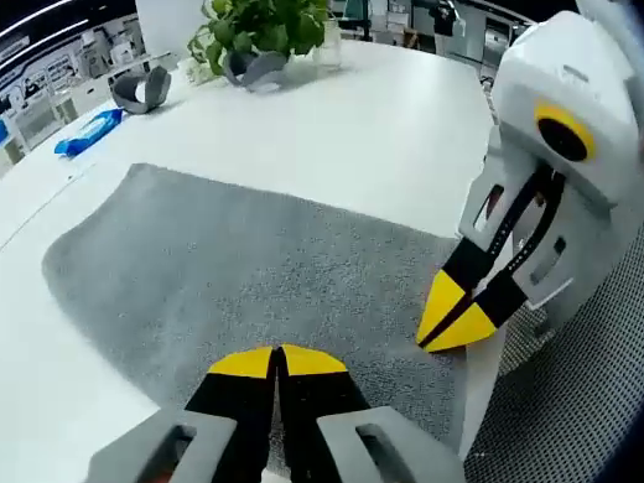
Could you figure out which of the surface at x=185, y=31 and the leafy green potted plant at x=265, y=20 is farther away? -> The surface at x=185, y=31
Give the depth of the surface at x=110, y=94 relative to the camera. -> Around 158.9 centimeters
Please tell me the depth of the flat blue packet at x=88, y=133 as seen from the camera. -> Around 35.4 centimeters
